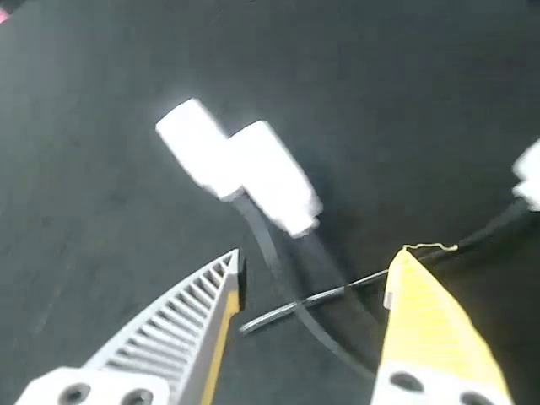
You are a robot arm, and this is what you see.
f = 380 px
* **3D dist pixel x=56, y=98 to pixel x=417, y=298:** 0.30 m
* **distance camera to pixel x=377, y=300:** 0.17 m
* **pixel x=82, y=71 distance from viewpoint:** 0.30 m
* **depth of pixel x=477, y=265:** 0.16 m
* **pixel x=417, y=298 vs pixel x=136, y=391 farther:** pixel x=417, y=298
